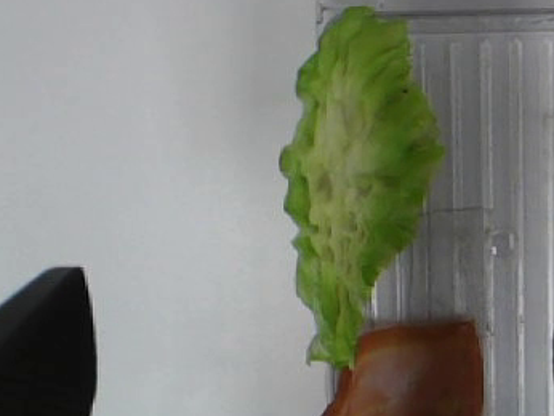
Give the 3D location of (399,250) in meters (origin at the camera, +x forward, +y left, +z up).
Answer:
(0.295, -0.045, -0.016)

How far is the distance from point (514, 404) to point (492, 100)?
116mm

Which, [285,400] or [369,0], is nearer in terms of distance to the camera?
[369,0]

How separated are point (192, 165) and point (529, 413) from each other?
15.8 cm

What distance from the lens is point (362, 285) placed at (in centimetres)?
27.8

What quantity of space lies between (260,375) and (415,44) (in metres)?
0.138

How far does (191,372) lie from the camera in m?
0.311

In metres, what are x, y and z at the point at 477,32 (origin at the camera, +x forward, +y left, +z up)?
(0.282, -0.074, 0.064)

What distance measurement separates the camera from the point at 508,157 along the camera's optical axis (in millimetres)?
290

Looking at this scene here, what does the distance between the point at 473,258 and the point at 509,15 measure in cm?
9.2

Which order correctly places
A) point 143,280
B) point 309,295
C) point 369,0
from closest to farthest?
point 309,295 < point 369,0 < point 143,280

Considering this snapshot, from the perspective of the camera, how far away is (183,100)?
0.291 m

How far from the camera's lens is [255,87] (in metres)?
0.289

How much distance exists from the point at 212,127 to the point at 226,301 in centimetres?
6.6

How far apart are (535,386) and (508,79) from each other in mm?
117

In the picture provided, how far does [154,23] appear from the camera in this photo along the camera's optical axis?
28.6 centimetres

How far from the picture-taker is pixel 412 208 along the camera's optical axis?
29.4cm

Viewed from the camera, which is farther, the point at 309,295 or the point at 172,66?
the point at 172,66

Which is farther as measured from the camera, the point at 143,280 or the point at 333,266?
the point at 143,280

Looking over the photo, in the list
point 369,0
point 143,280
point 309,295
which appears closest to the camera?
point 309,295

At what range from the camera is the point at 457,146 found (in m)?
0.291

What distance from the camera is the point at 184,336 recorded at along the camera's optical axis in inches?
12.16

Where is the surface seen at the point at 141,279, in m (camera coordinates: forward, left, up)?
(0.305, 0.050, -0.026)
